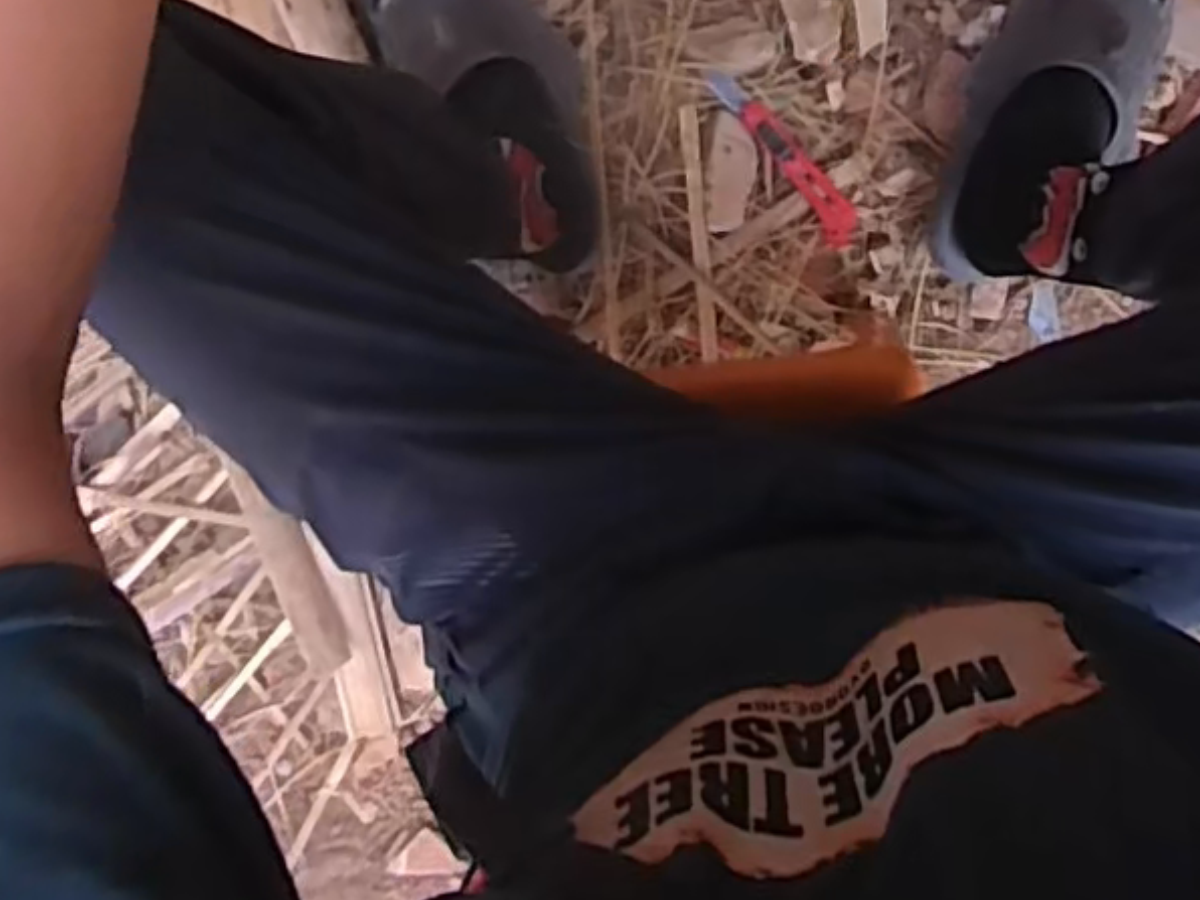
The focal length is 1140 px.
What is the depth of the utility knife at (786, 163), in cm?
93.4
